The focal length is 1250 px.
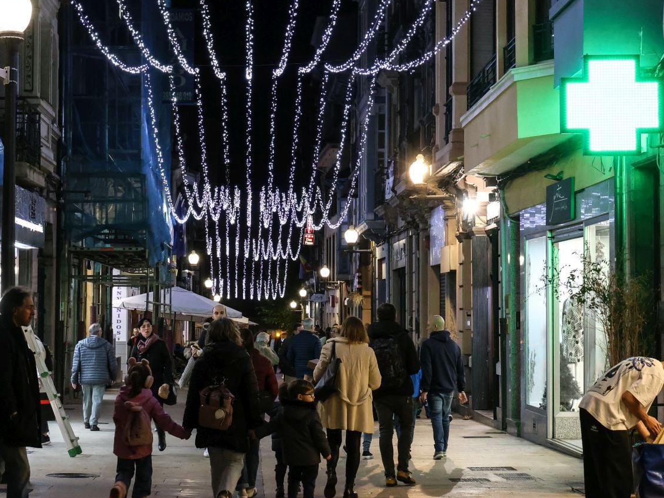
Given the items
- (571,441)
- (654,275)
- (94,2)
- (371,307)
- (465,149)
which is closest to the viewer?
(654,275)

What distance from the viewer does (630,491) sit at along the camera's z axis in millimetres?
10103

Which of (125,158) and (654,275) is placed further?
(125,158)

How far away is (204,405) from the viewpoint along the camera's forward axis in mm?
10881

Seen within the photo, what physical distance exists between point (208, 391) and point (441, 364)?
20.6 feet

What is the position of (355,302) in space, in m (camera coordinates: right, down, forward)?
(0.63, 1.45, 34.01)

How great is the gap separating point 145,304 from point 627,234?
17383 millimetres

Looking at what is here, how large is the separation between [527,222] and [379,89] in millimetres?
22321

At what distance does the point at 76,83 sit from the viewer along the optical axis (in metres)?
31.5

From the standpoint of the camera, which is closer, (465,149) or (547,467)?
(547,467)

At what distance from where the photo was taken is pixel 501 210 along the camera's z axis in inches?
876

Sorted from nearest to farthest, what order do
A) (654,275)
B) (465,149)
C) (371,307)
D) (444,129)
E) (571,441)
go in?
(654,275), (571,441), (465,149), (444,129), (371,307)

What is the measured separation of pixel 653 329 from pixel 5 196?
7.21m

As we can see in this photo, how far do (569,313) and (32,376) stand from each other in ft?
33.7

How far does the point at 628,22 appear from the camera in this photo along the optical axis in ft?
46.6

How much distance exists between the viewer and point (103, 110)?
3187 centimetres

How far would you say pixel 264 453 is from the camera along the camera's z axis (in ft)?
59.9

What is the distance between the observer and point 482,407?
81.2ft

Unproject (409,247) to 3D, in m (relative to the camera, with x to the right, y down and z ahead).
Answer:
(2.17, -0.04, 35.34)

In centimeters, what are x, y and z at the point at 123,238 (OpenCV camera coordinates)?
(-503, -25, 2988)

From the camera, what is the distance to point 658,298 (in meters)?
14.4

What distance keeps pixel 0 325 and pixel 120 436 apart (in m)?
2.04
